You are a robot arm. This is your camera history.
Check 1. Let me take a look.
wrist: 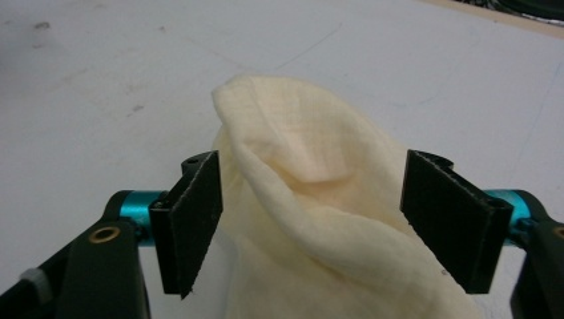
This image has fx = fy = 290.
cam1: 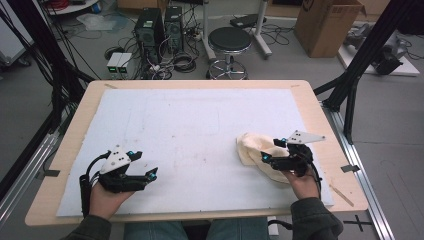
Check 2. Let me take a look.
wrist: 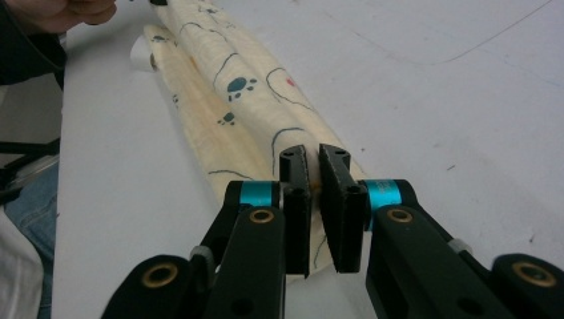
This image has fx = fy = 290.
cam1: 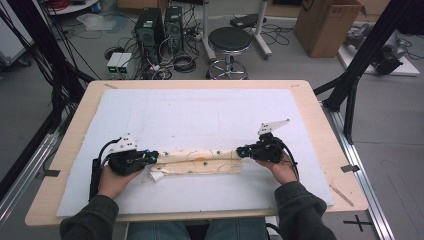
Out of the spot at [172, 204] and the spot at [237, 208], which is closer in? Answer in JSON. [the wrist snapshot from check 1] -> {"value": "spot at [172, 204]"}
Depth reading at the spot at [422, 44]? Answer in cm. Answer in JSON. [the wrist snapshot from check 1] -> {"value_cm": 28.9}
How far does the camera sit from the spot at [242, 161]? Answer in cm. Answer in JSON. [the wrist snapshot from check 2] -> {"value_cm": 17.6}
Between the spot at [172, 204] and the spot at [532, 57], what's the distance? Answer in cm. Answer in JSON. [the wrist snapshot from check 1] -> {"value_cm": 34.1}
